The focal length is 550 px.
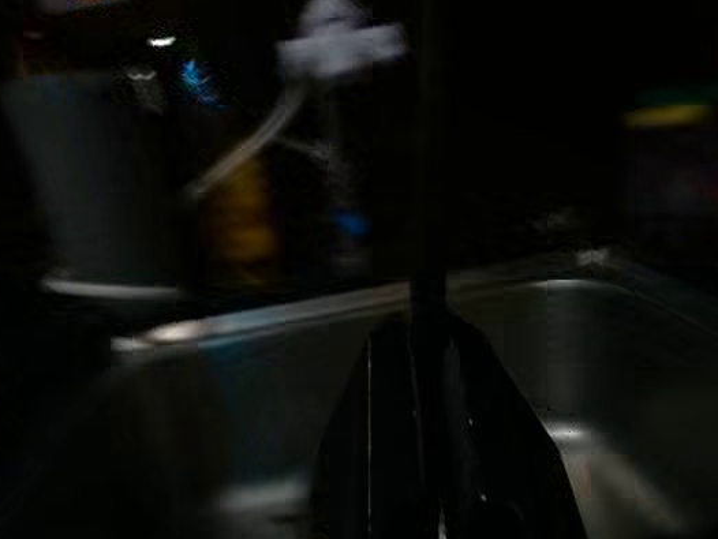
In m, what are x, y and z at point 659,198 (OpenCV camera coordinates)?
(0.347, -0.082, 0.622)

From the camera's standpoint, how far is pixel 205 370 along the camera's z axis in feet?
1.845

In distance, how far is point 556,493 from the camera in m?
0.067

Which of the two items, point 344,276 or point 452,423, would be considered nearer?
point 452,423

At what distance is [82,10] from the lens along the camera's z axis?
1.923 ft

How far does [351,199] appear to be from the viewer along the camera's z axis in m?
0.582

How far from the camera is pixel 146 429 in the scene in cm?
52.3

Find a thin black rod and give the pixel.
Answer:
(426, 135)

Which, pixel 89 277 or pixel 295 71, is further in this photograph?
pixel 89 277

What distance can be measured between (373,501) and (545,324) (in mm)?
537

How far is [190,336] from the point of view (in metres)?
0.573

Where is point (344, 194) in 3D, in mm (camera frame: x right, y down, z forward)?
(-15, -81, 588)

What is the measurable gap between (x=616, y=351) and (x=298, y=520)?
1.173 feet

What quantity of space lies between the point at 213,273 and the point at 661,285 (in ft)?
1.512

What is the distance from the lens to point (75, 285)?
0.533 m

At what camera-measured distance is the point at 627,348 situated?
19.83 inches

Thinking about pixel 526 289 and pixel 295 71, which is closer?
pixel 295 71

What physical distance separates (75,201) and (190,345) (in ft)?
0.578
